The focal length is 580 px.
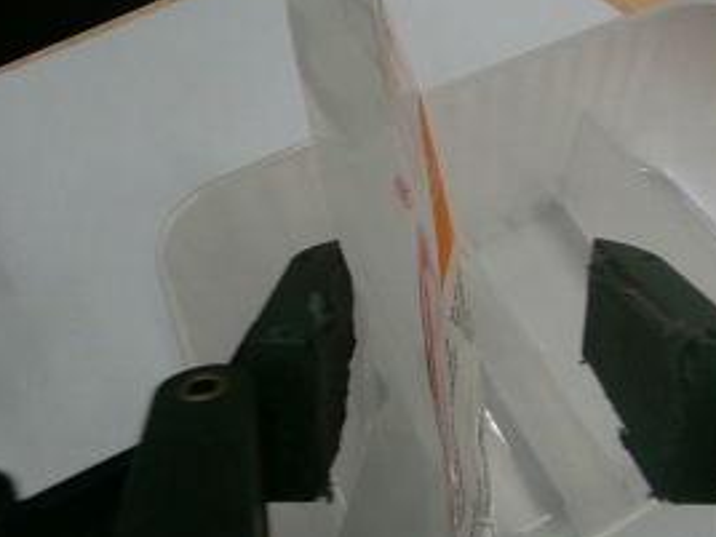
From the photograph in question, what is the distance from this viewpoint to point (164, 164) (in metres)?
0.325

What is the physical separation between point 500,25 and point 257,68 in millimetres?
150

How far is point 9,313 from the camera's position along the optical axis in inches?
11.45

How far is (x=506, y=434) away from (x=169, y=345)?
0.498 feet

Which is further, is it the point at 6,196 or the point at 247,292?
the point at 6,196

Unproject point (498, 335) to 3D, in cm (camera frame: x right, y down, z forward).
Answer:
(6.0, 2.9, 24.5)

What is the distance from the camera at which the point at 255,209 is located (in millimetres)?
203

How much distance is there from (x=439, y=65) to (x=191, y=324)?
23.1 centimetres

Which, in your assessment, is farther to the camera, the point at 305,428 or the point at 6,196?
the point at 6,196

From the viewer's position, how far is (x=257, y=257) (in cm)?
21.9

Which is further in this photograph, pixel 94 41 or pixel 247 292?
pixel 94 41

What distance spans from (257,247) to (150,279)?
97 mm

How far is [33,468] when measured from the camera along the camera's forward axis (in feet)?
0.827

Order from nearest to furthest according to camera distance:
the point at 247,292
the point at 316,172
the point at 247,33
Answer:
the point at 316,172, the point at 247,292, the point at 247,33

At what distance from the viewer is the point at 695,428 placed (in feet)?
0.227

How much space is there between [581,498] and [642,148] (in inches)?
6.47

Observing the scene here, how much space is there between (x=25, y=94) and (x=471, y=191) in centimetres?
28.3

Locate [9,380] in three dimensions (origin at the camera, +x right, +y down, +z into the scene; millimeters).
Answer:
(-152, 49, 274)

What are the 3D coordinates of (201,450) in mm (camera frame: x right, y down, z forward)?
(-15, 18, 61)

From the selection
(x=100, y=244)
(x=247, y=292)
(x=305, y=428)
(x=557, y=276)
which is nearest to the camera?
(x=305, y=428)

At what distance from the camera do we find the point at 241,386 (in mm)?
70

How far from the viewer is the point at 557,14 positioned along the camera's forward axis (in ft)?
1.130

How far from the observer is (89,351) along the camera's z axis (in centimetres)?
27.5
